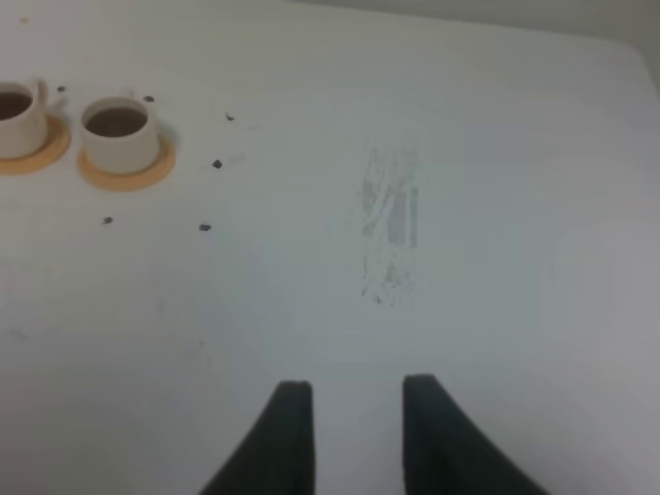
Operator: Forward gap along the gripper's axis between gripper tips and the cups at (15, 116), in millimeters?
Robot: 379 mm
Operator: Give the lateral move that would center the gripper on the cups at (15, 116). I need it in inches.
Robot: left: 8.9 in
